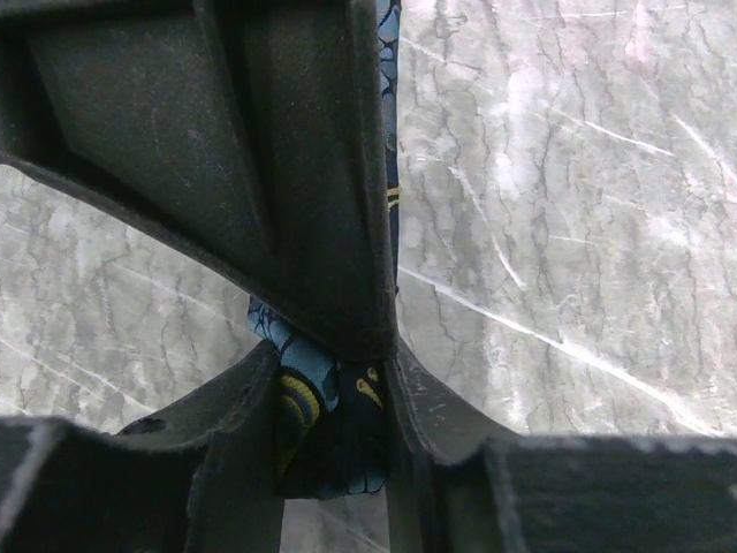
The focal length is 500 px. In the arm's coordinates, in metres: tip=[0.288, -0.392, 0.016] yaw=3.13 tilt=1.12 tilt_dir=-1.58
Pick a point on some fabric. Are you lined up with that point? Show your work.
Fabric: at (331, 417)
Where the gripper would land if it went straight down: (341, 337)
Gap right in the picture ≈ -0.001 m
Gap up in the picture ≈ -0.022 m
Picture right, in the arm's axes = (cos(yaw), sin(yaw)) = (cos(3.13), sin(3.13)) = (-1.000, 0.012)
Picture up, in the arm's axes = (-sin(yaw), cos(yaw)) = (-0.012, -1.000)
Move = gap right × picture right + gap up × picture up = -0.001 × (-1.000, 0.012) + (-0.022) × (-0.012, -1.000) = (0.001, 0.022) m
Target = tip + move = (0.288, -0.392) + (0.001, 0.022) = (0.289, -0.370) m
Length of the move = √(0.001² + 0.022²) = 0.022 m
Lined up (within 0.02 m)? 0.022 ≥ 0.02, so no
